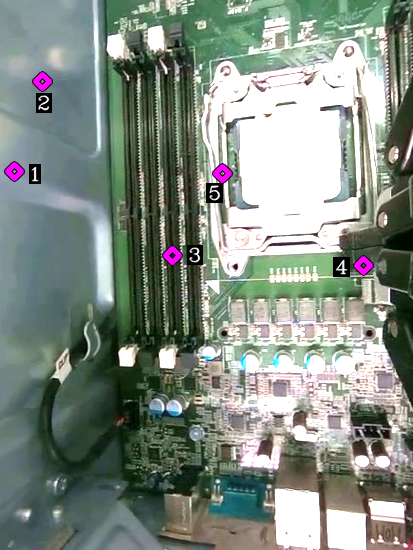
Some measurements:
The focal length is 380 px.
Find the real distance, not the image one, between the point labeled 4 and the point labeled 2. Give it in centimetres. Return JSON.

{"value_cm": 14.3}

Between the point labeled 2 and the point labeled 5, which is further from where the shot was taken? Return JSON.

{"value": "point labeled 5"}

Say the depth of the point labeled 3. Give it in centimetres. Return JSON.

{"value_cm": 18.7}

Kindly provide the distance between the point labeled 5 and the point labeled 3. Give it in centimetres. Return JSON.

{"value_cm": 4.6}

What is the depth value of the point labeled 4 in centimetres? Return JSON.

{"value_cm": 13.5}

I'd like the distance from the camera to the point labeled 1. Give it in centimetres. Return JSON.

{"value_cm": 13.4}

